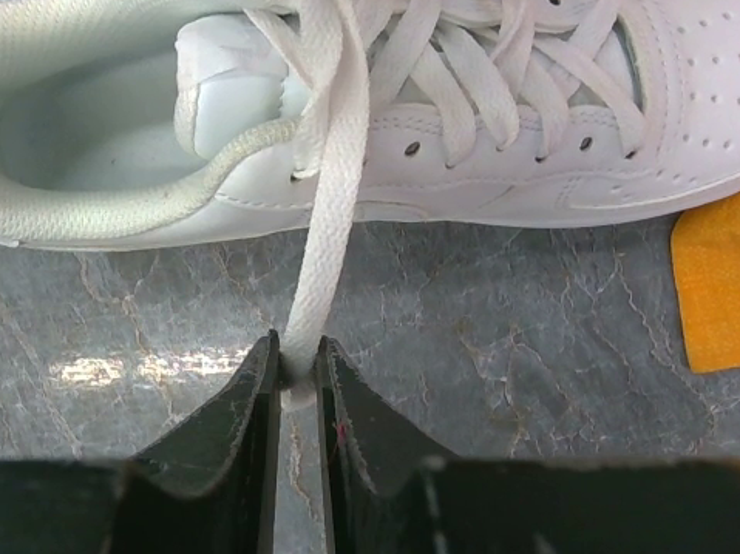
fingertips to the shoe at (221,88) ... 65 millimeters
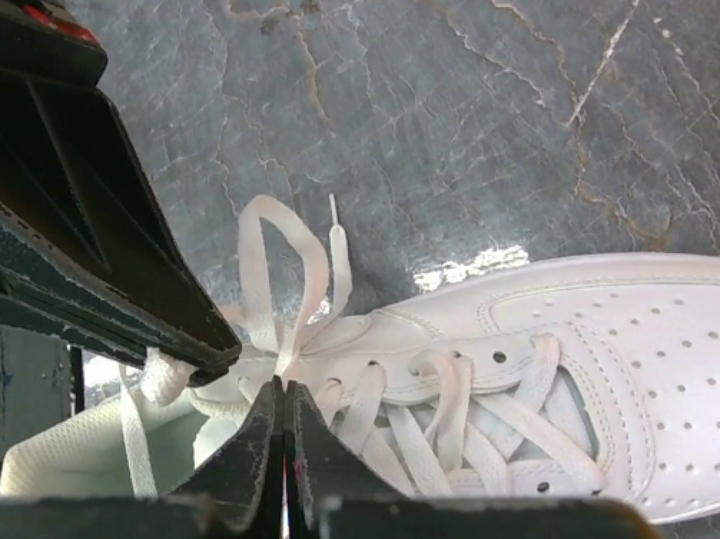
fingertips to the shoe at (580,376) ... 87 millimeters
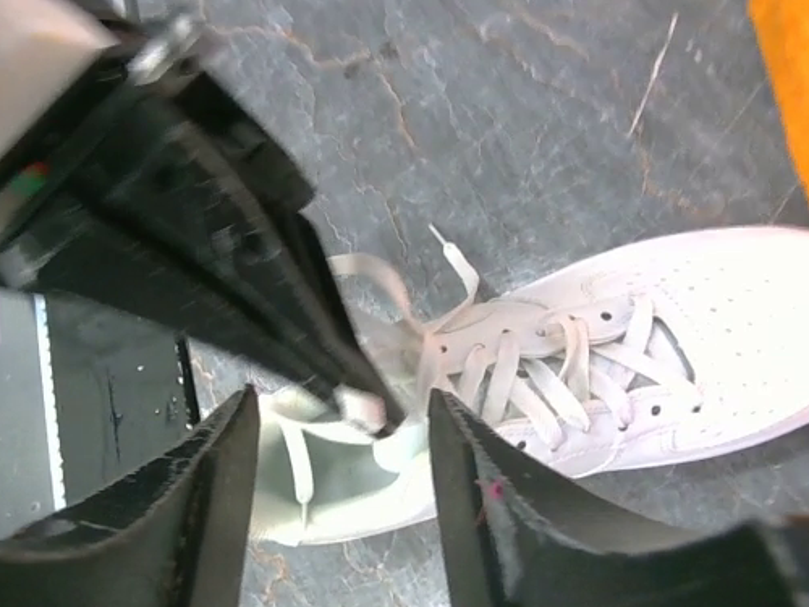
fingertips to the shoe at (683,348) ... 147 millimeters
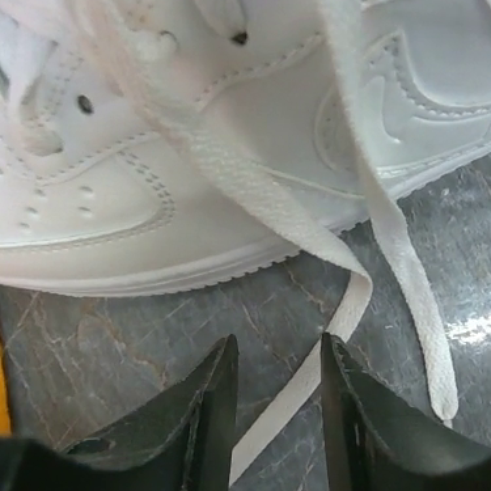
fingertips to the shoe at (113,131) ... 75 millimeters
